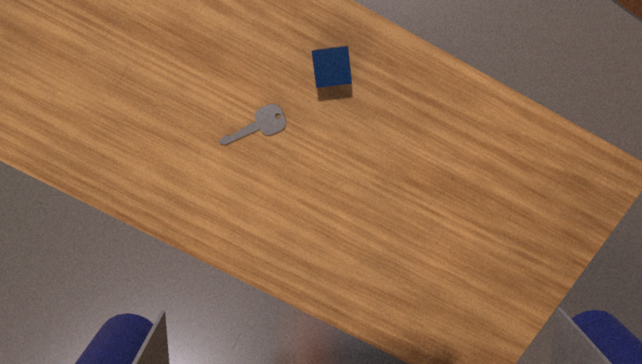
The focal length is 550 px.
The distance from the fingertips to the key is 28.0 cm.
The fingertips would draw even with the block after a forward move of 25.2 cm.
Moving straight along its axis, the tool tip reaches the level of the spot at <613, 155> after 26.5 cm.
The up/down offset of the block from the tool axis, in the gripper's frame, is 4.7 cm up.
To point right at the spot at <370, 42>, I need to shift 2.8 cm right and 6.1 cm up.
